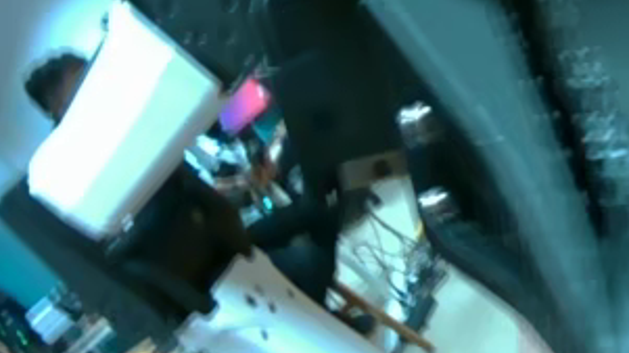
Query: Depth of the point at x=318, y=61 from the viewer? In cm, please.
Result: Roughly 14.0 centimeters.
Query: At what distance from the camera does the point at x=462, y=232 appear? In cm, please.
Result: Roughly 13.2 centimeters.
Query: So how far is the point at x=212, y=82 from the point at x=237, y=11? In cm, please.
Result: Roughly 5.6 centimeters.
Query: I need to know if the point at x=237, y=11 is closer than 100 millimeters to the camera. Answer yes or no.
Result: No.
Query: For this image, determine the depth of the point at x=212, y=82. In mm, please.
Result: Roughly 294 millimeters.
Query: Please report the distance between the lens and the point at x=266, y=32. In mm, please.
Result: Roughly 138 millimeters.
